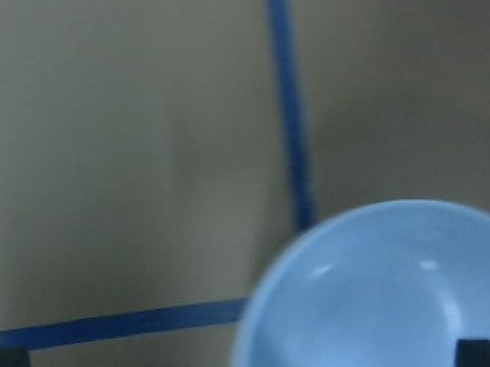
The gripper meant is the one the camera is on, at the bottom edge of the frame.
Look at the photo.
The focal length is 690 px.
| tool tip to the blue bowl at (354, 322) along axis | 0.171 m. |
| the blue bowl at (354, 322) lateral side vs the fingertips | Right. |
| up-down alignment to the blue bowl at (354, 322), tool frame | 0.066 m down. |
